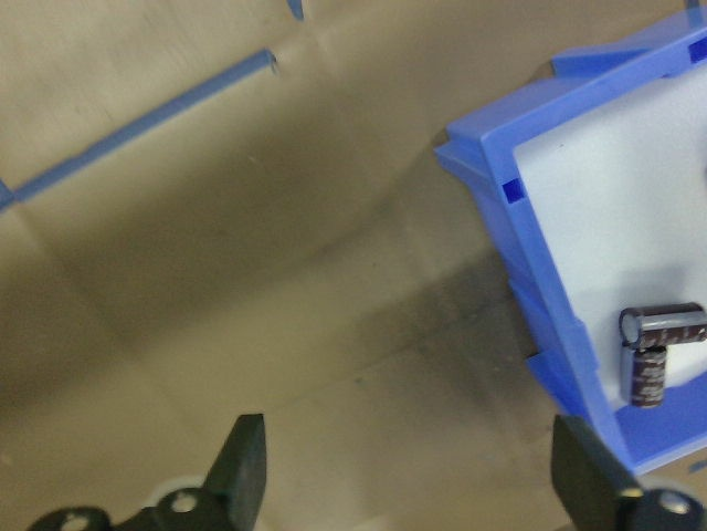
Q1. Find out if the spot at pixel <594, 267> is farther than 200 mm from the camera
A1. Yes

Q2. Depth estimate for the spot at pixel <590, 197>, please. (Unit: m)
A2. 0.387 m

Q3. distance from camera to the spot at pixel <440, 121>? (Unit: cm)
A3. 36.1 cm

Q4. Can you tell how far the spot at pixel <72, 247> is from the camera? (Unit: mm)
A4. 372 mm

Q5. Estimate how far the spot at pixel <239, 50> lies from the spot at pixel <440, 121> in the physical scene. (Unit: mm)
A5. 144 mm

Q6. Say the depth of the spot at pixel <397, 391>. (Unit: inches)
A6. 17.0 in

